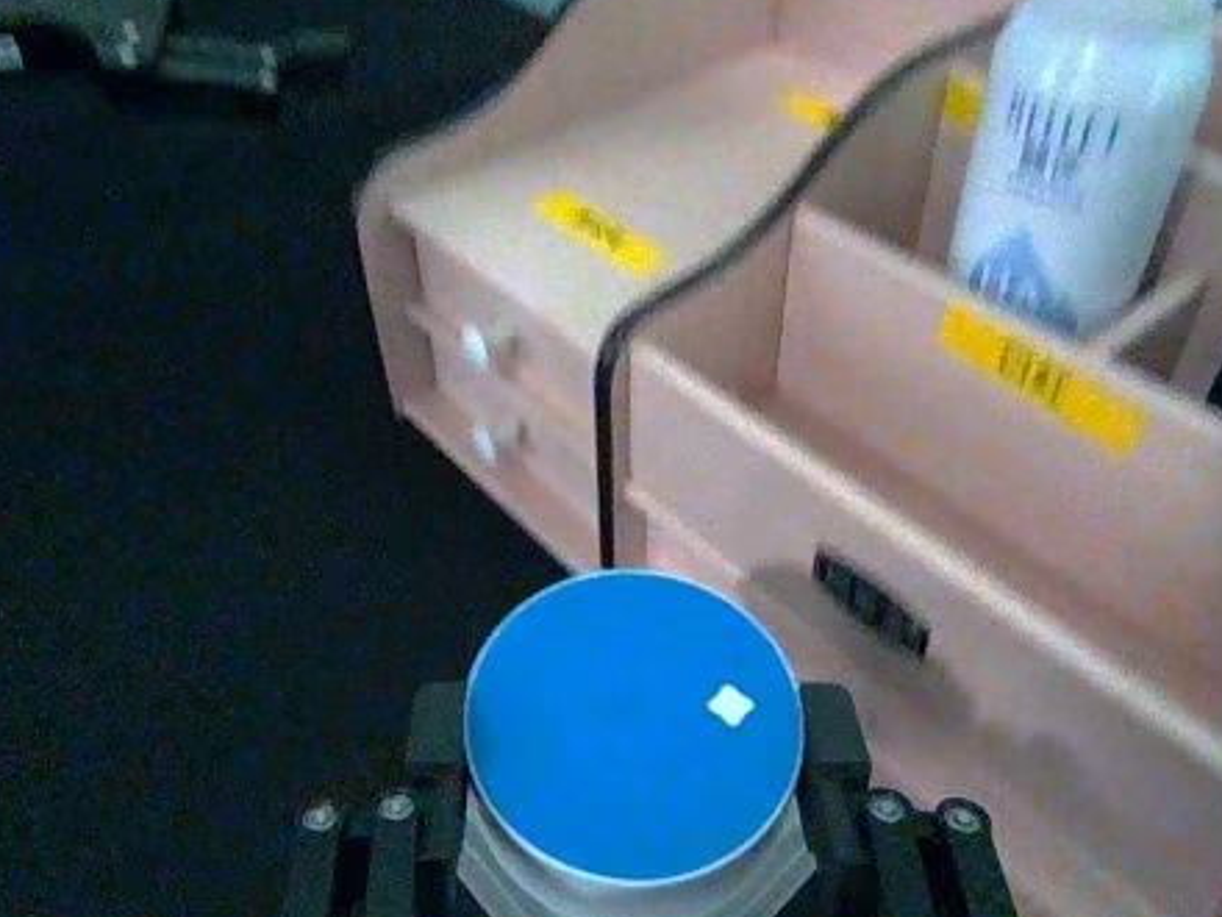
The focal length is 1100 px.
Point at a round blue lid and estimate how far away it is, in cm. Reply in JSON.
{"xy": [634, 721], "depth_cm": 15.0}
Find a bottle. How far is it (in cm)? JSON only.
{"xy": [1103, 54], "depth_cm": 21.7}
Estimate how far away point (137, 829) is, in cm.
27.1
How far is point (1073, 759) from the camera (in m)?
0.203
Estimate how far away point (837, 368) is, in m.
0.292
